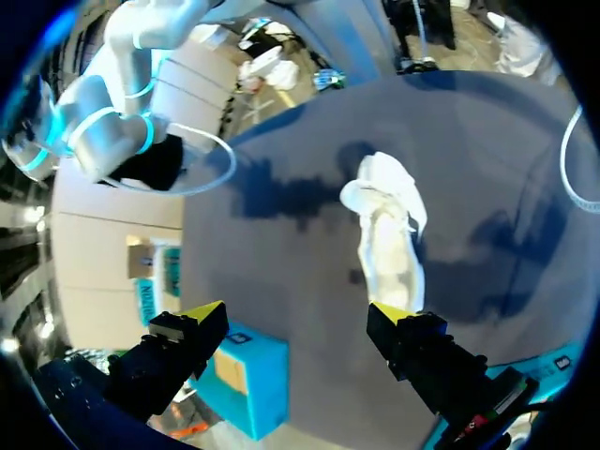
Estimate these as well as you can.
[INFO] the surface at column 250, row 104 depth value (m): 2.0
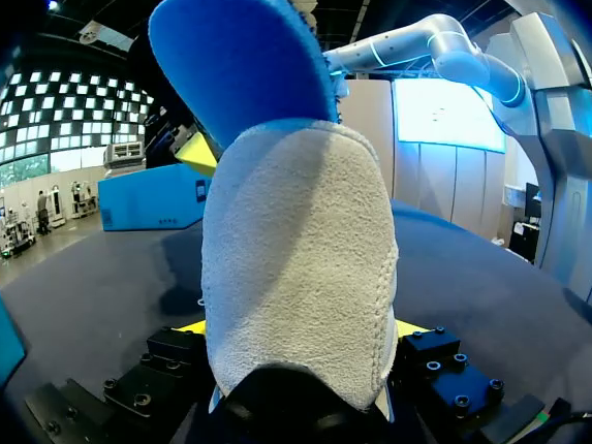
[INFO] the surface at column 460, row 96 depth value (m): 1.3
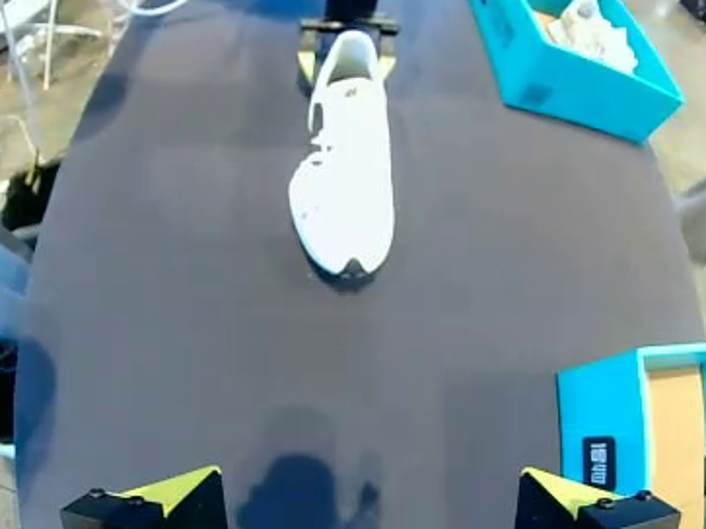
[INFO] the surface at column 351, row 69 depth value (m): 0.5
